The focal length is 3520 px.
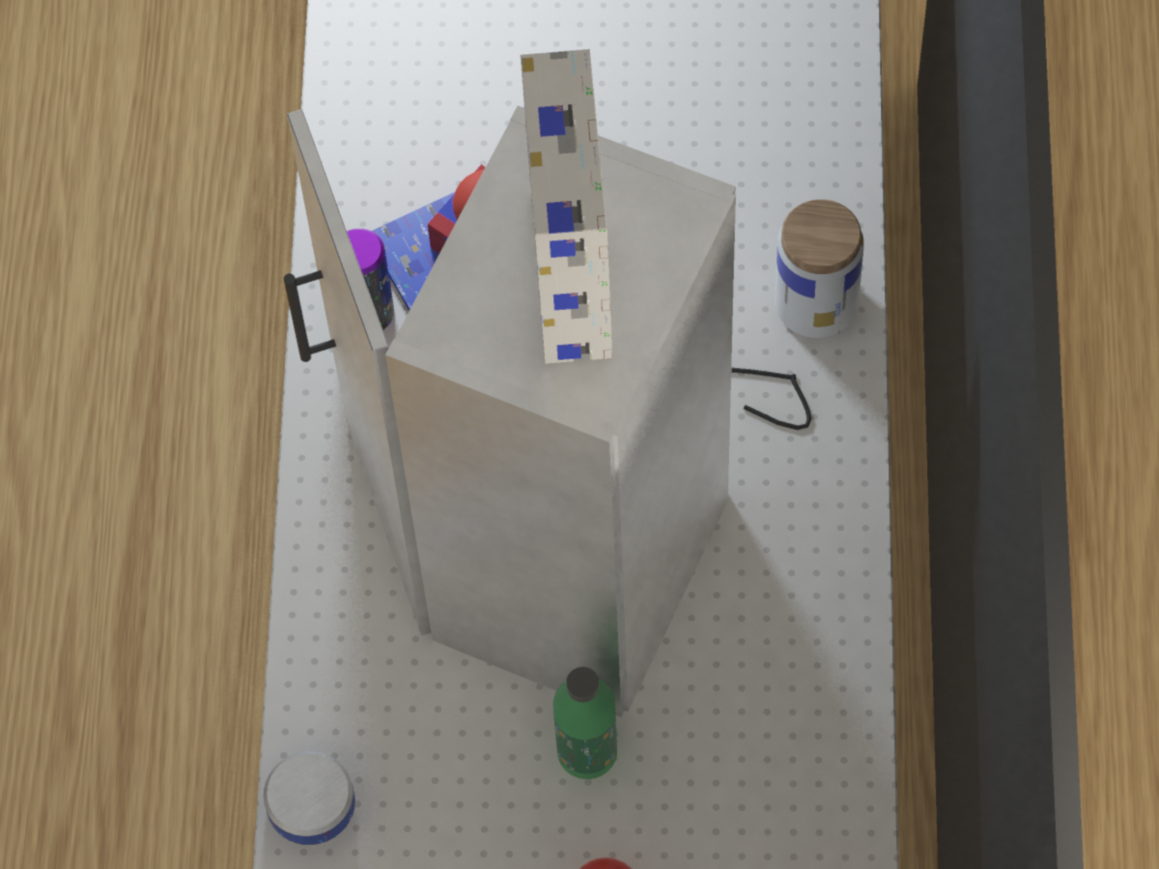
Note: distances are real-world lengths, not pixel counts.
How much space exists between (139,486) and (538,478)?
1360 millimetres

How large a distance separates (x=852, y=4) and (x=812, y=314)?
0.410 meters

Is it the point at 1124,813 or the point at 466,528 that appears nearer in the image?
the point at 466,528

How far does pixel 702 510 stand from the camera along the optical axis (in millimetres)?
3369

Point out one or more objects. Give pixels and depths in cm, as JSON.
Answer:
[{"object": "jar", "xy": [818, 268], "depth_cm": 343.8}, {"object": "box", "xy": [567, 205], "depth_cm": 270.1}]

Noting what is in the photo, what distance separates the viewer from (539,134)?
8.954 feet

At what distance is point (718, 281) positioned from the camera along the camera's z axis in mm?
3014

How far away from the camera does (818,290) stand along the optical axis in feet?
11.383

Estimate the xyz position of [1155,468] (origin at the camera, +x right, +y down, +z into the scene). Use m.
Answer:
(0.689, 0.041, 4.216)

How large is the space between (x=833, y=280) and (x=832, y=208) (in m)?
0.072

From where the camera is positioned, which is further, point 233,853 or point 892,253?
point 892,253

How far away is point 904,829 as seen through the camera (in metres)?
4.024

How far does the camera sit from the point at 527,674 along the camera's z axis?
133.84 inches

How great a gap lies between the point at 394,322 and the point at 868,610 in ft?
1.873

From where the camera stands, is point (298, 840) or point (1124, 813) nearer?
point (298, 840)

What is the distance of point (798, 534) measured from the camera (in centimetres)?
347.1

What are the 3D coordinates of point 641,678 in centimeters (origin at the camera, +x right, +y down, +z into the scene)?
(6.0, 23.5, 339.6)

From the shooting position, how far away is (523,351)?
9.477 feet
